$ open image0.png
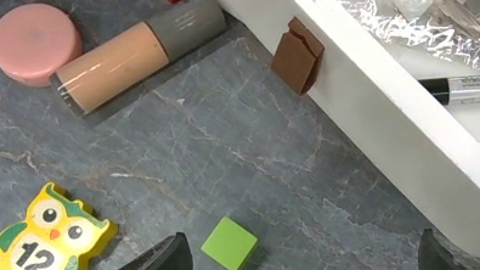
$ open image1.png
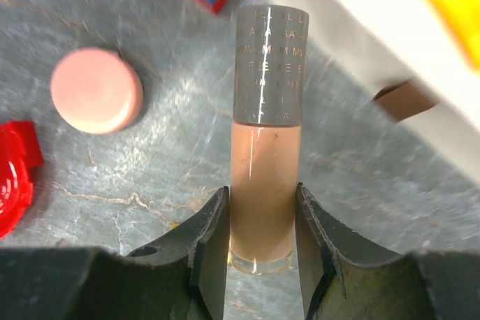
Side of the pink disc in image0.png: left.
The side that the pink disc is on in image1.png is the left.
